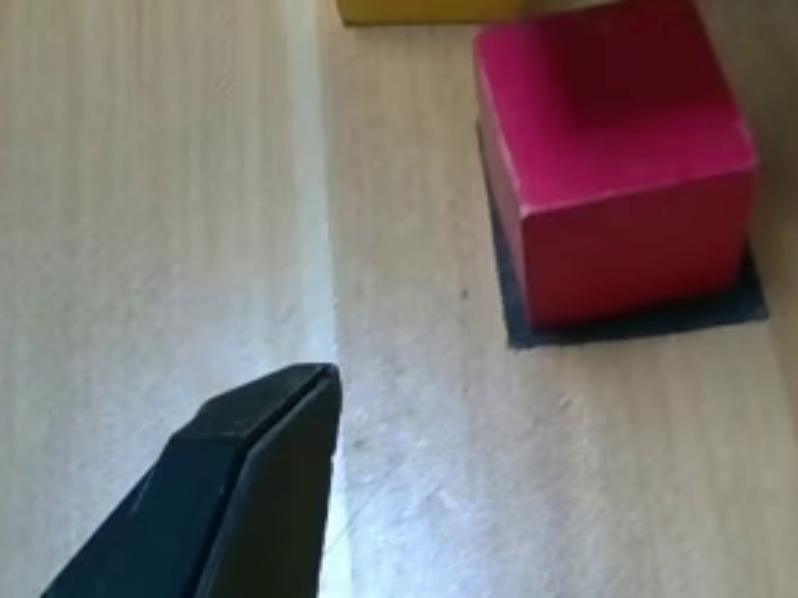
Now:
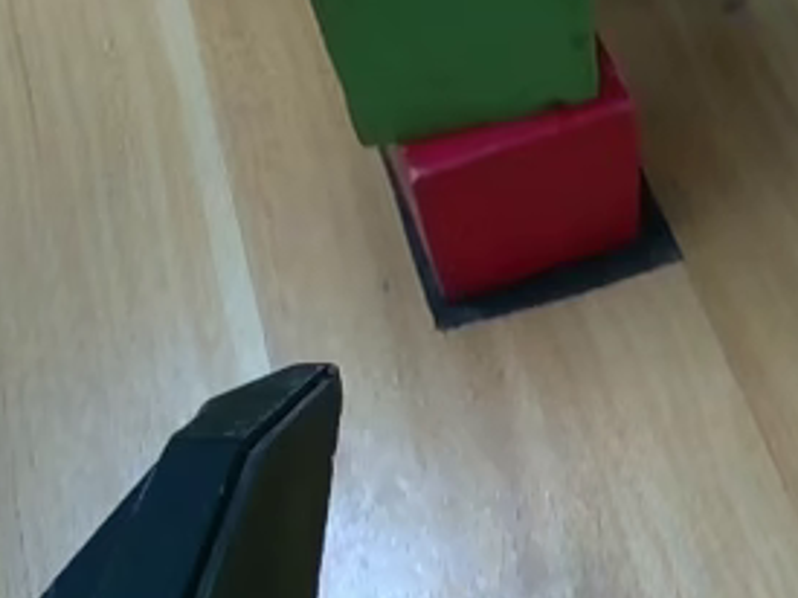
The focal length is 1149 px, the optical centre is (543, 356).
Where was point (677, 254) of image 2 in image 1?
[764, 312]
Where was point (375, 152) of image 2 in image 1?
[476, 155]
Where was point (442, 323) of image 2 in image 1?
[515, 342]
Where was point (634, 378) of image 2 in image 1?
[698, 434]
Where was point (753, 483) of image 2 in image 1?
out of view
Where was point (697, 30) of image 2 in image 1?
out of view
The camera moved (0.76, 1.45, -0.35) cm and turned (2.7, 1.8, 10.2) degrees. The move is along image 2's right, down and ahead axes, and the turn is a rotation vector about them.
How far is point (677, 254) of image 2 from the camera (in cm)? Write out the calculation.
In image 1: (764, 312)
Lens distortion: small
With the camera's turn undone = (764, 312) rotated by (-2.7, -1.8, -10.2) degrees = (720, 331)
Shift in y = 331 − 254 = 77 px
Pixels from centre = 331 − 356 = -25 px
Depth = (focal length × move down − pixels from centre × move ahead) ÷ shift = (1149 × 1.45 − (-25) × (-0.35)) ÷ 77 = (1666.05 − 8.75) ÷ 77 = 1657.3 ÷ 77 = 21.5 cm
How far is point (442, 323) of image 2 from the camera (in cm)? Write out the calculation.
In image 1: (515, 342)
Lens distortion: small
With the camera's turn undone = (515, 342) rotated by (-2.7, -1.8, -10.2) degrees = (482, 404)
Shift in y = 404 − 323 = 81 px
Pixels from centre = 404 − 356 = 48 px
Depth = (focal length × move down − pixels from centre × move ahead) ÷ shift = (1149 × 1.45 − 48 × (-0.35)) ÷ 81 = (1666.05 − (-16.8)) ÷ 81 = 1682.85 ÷ 81 = 20.8 cm
